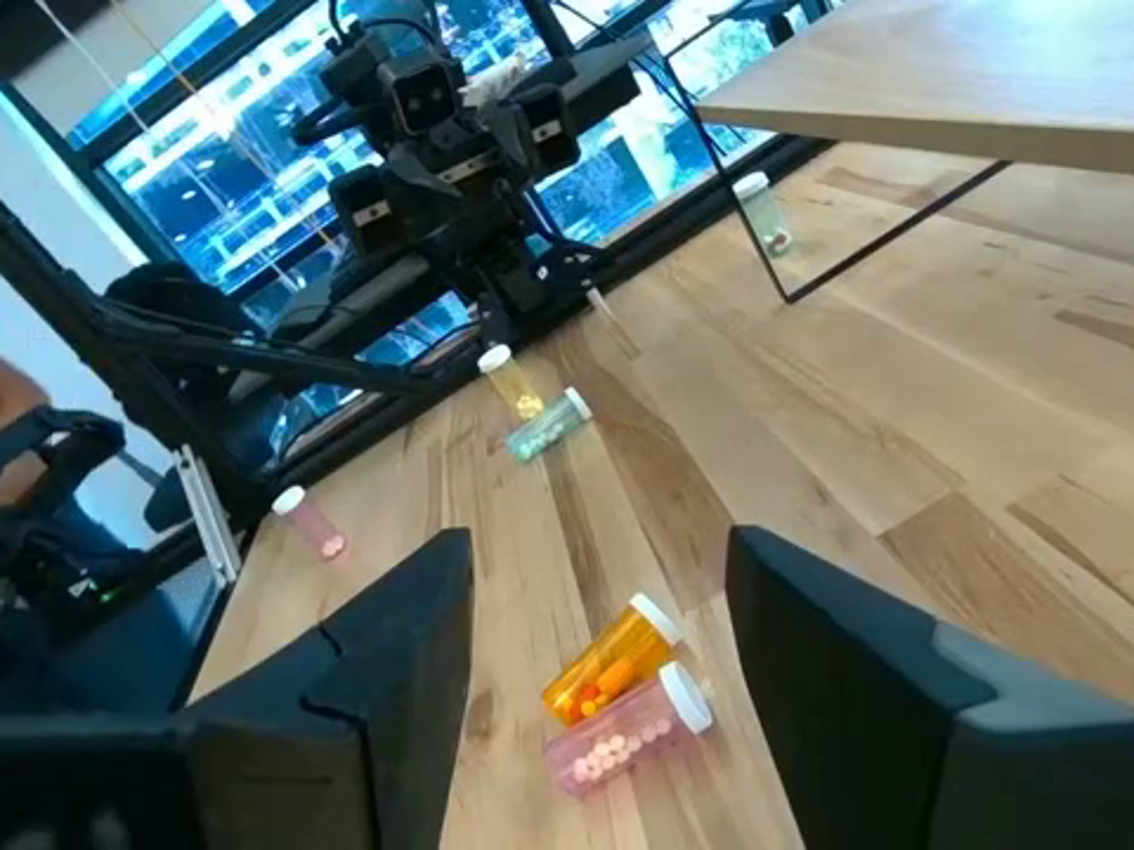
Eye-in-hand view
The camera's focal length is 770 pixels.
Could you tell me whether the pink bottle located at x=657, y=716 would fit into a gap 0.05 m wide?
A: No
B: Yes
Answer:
B
